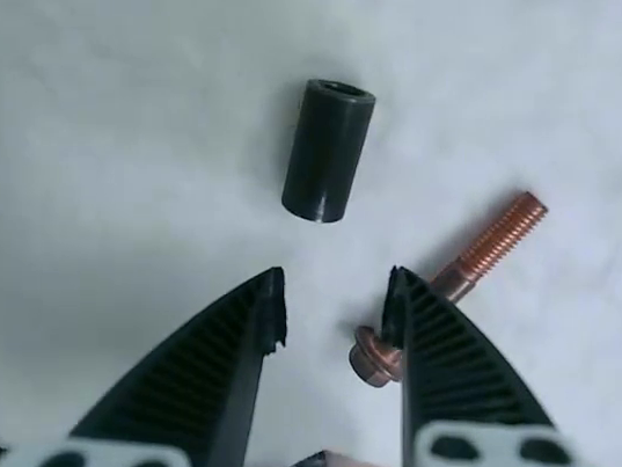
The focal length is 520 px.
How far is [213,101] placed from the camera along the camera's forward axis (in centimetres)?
14.5

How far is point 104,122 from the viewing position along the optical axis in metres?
0.150

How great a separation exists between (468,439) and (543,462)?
0.42 inches

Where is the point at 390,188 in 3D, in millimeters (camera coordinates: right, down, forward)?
(24, -13, 154)

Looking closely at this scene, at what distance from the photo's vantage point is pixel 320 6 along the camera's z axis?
0.133 meters

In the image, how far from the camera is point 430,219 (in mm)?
157

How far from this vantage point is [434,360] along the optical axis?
0.323 feet

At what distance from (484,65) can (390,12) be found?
0.095 ft

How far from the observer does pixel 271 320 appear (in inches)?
4.87

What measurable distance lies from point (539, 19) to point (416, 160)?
0.157ft

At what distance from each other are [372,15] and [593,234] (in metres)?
0.093

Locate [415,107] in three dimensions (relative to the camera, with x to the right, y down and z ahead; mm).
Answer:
(29, -35, 143)

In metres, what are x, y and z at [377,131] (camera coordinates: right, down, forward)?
(0.019, -0.029, 0.146)

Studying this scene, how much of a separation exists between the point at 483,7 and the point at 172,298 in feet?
0.415

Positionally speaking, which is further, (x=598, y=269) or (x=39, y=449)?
(x=598, y=269)

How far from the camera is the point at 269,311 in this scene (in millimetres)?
123

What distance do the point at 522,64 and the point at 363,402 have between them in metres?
0.124

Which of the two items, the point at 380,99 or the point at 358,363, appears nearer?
the point at 380,99

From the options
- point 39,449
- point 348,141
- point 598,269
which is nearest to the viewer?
point 39,449

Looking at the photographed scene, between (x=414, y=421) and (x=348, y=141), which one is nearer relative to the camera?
(x=414, y=421)

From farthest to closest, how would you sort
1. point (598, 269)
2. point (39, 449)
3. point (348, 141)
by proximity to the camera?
point (598, 269) > point (348, 141) > point (39, 449)

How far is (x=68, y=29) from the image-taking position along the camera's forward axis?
0.139 m

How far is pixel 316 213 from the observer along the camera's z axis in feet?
0.467
